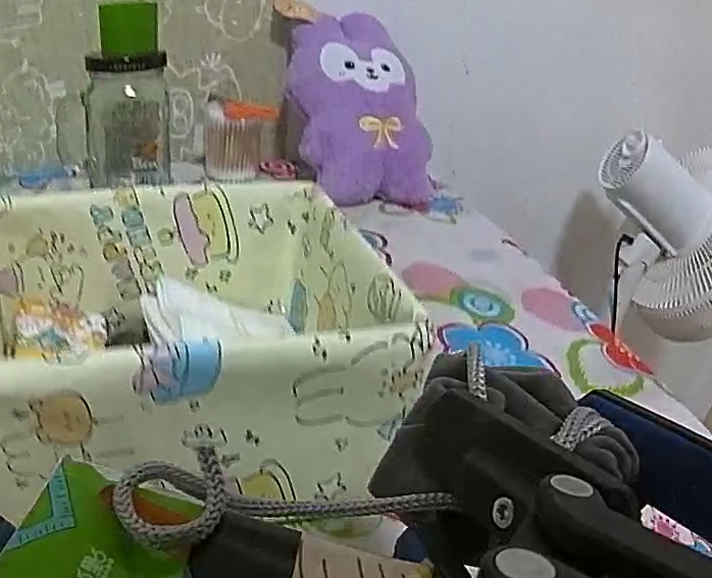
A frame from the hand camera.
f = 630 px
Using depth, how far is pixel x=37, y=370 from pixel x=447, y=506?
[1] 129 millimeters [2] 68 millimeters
[1] 129 millimeters
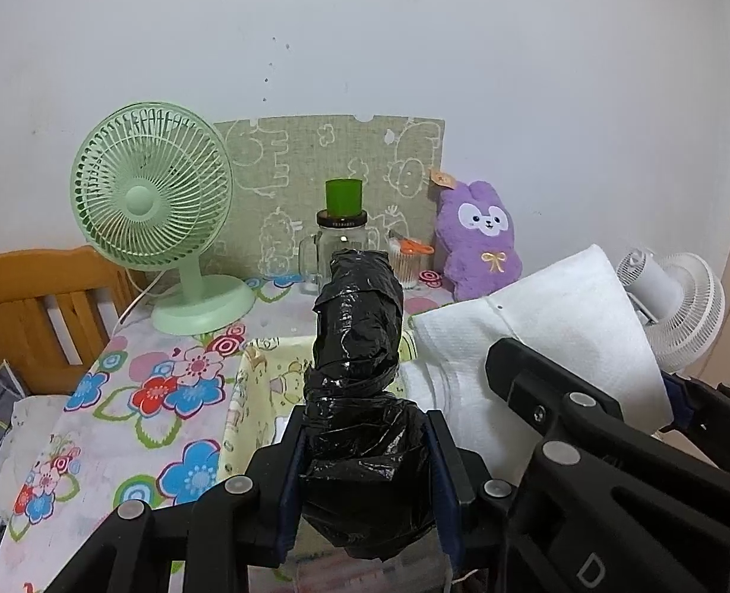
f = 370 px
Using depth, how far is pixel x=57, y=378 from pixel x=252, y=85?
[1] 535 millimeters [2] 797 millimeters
[2] 797 millimeters
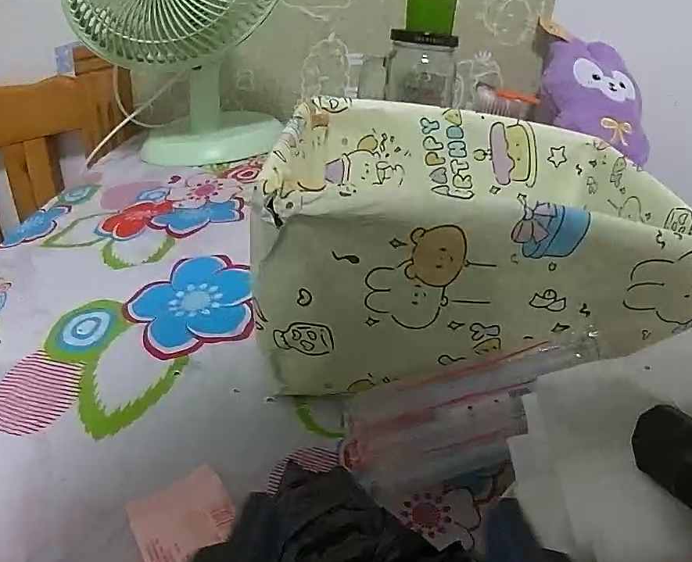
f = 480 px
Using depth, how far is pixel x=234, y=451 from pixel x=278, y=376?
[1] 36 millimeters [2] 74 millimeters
[1] 36 millimeters
